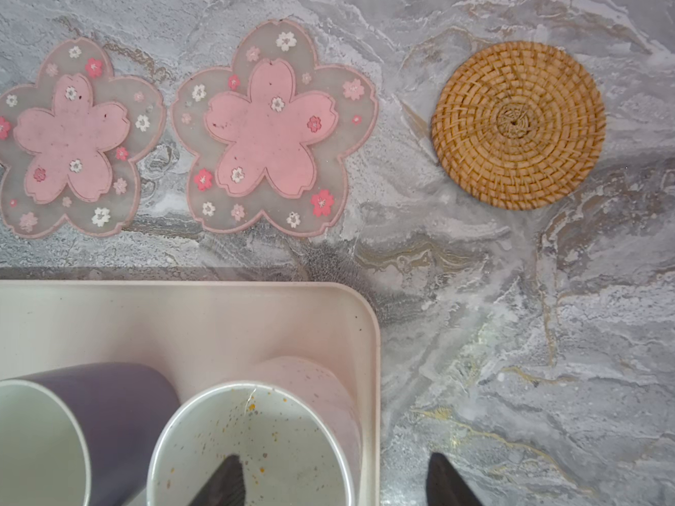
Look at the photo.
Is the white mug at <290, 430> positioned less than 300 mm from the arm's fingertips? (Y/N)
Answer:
Y
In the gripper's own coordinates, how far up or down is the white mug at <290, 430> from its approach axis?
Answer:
down 99 mm
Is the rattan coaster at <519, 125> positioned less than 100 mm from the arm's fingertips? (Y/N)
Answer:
N
